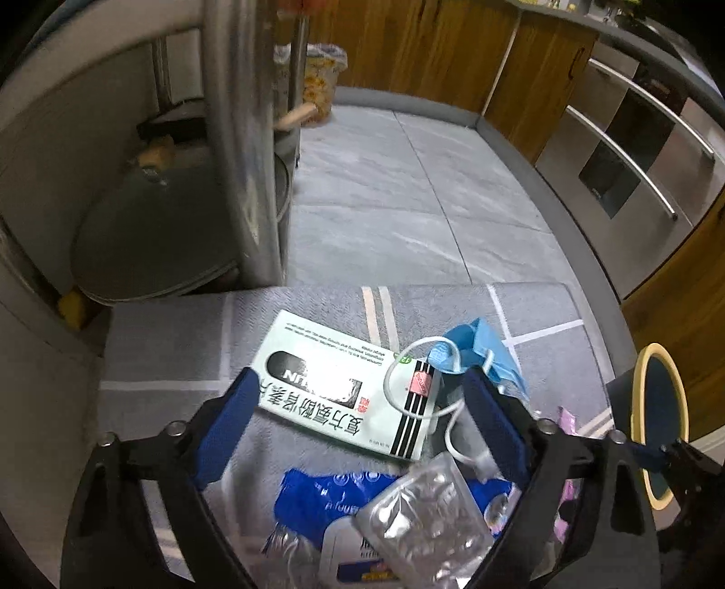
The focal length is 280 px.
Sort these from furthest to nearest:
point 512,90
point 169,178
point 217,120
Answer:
point 512,90, point 169,178, point 217,120

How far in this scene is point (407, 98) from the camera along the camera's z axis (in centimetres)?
101.7

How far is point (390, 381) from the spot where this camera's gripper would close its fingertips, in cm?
6.1

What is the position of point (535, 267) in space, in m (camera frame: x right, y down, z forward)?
(0.488, -0.082, 0.657)

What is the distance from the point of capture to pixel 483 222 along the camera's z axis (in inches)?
28.07

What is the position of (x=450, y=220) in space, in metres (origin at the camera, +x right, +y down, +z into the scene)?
(0.241, -0.201, 0.686)

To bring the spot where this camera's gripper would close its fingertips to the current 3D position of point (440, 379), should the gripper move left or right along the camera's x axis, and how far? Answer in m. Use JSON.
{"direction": "right", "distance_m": 0.059}

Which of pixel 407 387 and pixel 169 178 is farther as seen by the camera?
pixel 169 178

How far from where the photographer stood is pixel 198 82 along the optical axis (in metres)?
0.608

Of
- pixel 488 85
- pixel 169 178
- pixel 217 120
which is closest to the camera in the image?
pixel 217 120

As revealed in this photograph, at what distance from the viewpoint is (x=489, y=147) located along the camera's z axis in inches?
42.41

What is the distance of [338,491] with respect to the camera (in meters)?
0.138

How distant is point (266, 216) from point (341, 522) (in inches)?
7.81

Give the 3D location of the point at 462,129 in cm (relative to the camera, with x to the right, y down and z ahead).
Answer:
(51.1, -82.2, 112.2)

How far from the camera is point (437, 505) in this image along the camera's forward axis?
0.403 ft

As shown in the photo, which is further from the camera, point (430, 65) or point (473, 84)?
point (473, 84)

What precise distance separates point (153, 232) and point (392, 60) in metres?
1.163

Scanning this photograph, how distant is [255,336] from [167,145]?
25.3 centimetres

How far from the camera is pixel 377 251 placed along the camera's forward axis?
58.2cm

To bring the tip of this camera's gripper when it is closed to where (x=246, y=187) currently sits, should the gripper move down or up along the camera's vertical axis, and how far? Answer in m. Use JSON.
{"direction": "up", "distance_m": 0.099}

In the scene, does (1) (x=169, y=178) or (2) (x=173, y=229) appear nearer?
(2) (x=173, y=229)

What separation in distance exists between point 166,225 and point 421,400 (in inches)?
11.92

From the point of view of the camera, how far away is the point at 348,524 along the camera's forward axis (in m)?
0.118

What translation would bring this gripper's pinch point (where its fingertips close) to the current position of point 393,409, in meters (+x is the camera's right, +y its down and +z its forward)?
(0.024, 0.040, 0.043)

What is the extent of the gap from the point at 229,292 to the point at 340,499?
177mm

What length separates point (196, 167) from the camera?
0.304 meters

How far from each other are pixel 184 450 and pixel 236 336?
0.485ft
